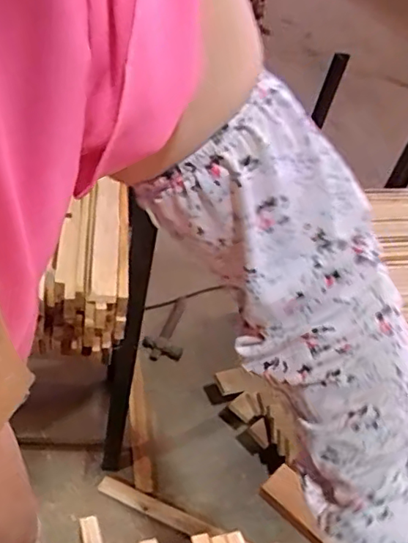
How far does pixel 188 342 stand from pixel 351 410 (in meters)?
1.228

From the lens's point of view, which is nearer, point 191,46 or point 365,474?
point 191,46

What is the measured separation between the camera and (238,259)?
0.299 m

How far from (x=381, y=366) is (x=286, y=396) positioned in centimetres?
6.9

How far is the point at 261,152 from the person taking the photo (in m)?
0.268

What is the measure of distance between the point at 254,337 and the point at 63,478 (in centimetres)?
104.1

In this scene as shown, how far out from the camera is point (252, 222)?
0.282 metres

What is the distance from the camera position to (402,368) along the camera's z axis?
0.328 meters

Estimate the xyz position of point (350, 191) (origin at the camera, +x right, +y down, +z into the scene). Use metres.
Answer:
(0.081, -0.044, 0.329)

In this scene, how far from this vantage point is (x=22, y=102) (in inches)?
7.21

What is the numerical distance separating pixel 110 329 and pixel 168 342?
74.3 cm

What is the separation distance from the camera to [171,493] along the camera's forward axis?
1327 millimetres

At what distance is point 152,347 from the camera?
1.553 meters

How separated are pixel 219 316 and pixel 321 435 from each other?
4.029ft

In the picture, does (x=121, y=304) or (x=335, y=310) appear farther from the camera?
(x=121, y=304)

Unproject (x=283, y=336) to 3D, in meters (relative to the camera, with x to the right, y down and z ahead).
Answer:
(0.047, 0.039, 0.336)

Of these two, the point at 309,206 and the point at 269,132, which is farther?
the point at 309,206

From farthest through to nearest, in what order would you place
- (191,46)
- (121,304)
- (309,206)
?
1. (121,304)
2. (309,206)
3. (191,46)

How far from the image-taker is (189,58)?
0.700 feet

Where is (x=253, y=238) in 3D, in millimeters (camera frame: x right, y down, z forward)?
(24, -15, 287)

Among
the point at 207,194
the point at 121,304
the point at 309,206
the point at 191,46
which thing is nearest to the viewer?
the point at 191,46

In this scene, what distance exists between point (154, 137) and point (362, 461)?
21.7 centimetres

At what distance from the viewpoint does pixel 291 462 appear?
1152 mm
